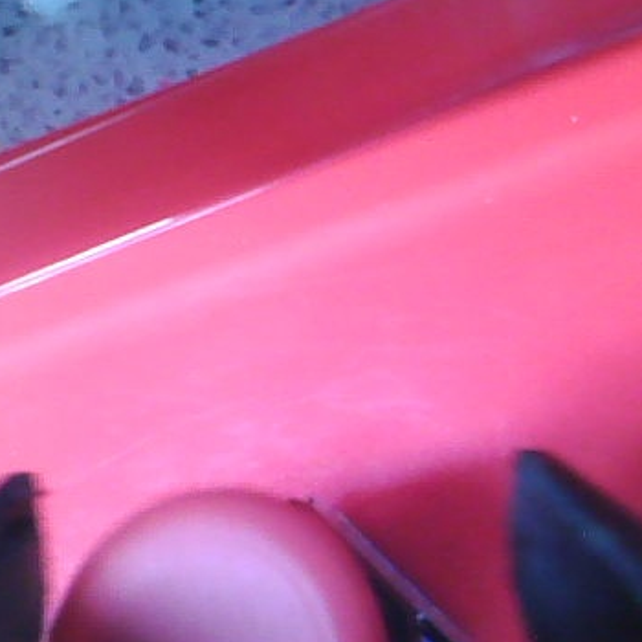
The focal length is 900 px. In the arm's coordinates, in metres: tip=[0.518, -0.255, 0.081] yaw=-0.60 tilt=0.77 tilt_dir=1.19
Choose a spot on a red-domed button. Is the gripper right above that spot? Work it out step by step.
Red-domed button: pixel (217, 630)
Where the gripper would land: (290, 533)
Offset right in the picture ≈ -0.004 m
Offset up in the picture ≈ -0.012 m
Picture right, in the arm's axes = (cos(yaw), sin(yaw)) = (cos(-0.60), sin(-0.60)) = (0.825, -0.565)
Picture up, in the arm's axes = (-sin(yaw), cos(yaw)) = (0.565, 0.825)
Move = offset right * picture right + offset up * picture up = -0.004 * (0.825, -0.565) + (-0.012) * (0.565, 0.825) = (-0.010, -0.008) m
New position = tip + move = (0.518, -0.255) + (-0.010, -0.008) = (0.508, -0.263) m
Distance to move = sqrt((-0.010)^2 + (-0.008)^2) = 0.013 m
Lined up (within 0.02 m)? 0.013 < 0.02, so yes
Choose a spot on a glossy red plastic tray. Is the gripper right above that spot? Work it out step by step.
Glossy red plastic tray: pixel (329, 233)
Where the gripper would land: (290, 533)
Offset right in the picture ≈ -0.001 m
Offset up in the picture ≈ 0.067 m
Picture right, in the arm's axes = (cos(yaw), sin(yaw)) = (cos(-0.60), sin(-0.60)) = (0.825, -0.565)
Picture up, in the arm's axes = (-sin(yaw), cos(yaw)) = (0.565, 0.825)
Move = offset right * picture right + offset up * picture up = -0.001 * (0.825, -0.565) + 0.067 * (0.565, 0.825) = (0.037, 0.056) m
New position = tip + move = (0.518, -0.255) + (0.037, 0.056) = (0.555, -0.199) m
Distance to move = sqrt(0.037^2 + 0.056^2) = 0.067 m
Lined up (within 0.02 m)? 0.067 >= 0.02, so no
